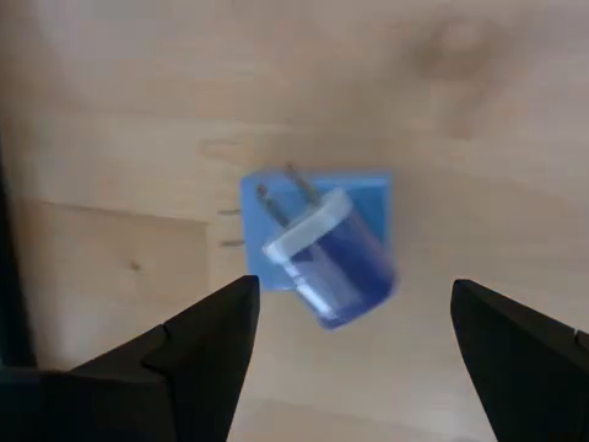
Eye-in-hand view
1. Give an estimate of the distance between the surface at <366, 86> and the surface at <153, 343>.
Best guess: 0.127 m.
2. How far does the surface at <271, 346> lie from the point of view of this shot?
0.203 m from the camera.
3. how far the surface at <271, 346> from the surface at <498, 34>
That's roughly 0.170 m.
4. Where along the depth axis is the surface at <153, 343>, counting from the camera?
0.068 m.
5. Tell me if the surface at <498, 34> is nearer to the camera than 0.3 m. Return a boolean.
true
6. What depth would a depth sensor at the camera report for the surface at <366, 86>?
The surface at <366, 86> sits about 0.157 m away.
7. how far away is the surface at <323, 227> from the camera in this shot
Around 0.135 m.
8. depth check: the surface at <428, 408> beyond the surface at <430, 163>? Return a boolean.
true
